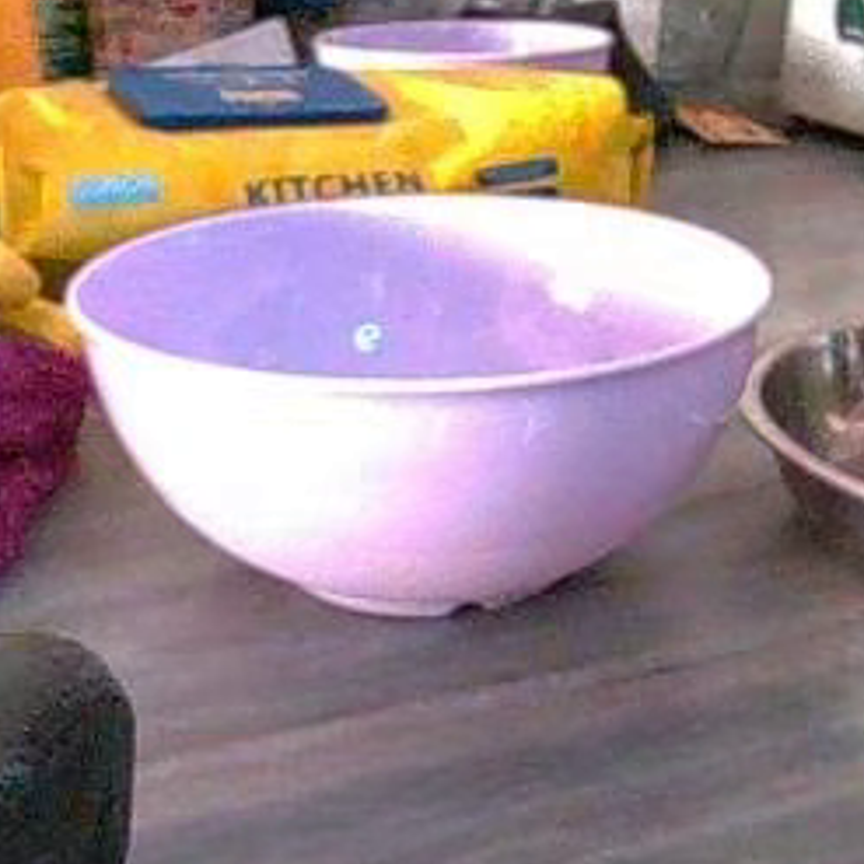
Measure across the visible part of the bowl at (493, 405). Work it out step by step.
Actual size ~ 12.1 cm
Opposite edges: (106, 405), (732, 405)
Size in pixels = 732 - 106 = 626 px
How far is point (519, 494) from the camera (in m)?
0.260
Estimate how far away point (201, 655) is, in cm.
28.1
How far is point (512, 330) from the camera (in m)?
0.360
